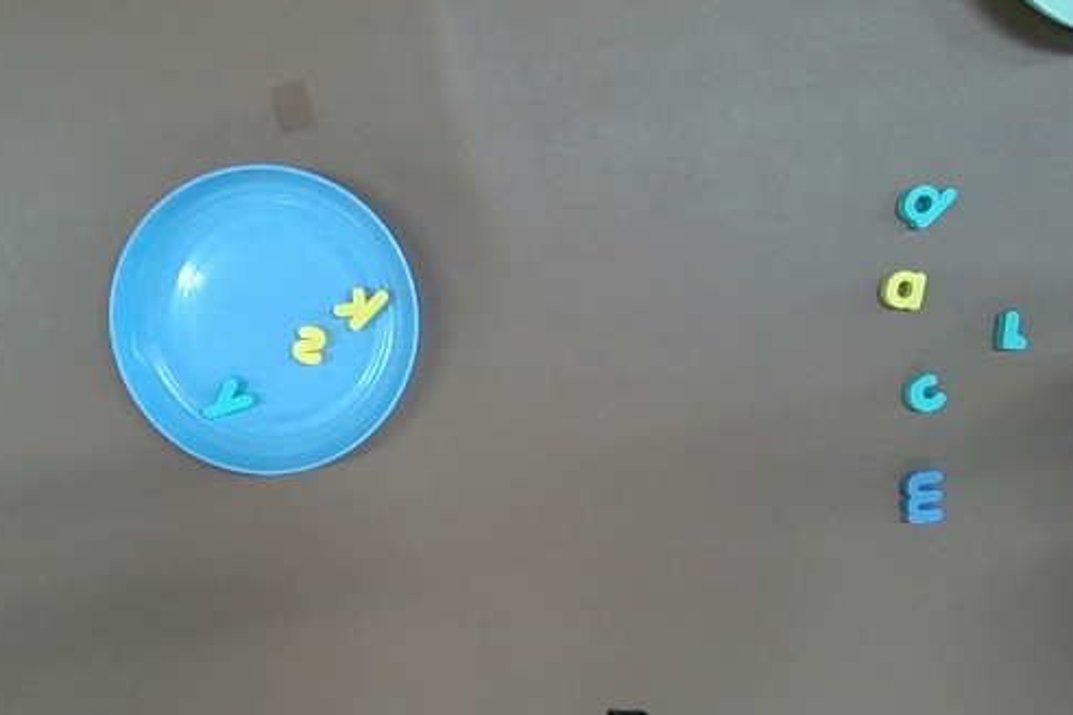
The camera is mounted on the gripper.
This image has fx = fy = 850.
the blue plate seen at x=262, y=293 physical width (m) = 0.197
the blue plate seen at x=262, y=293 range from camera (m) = 0.556
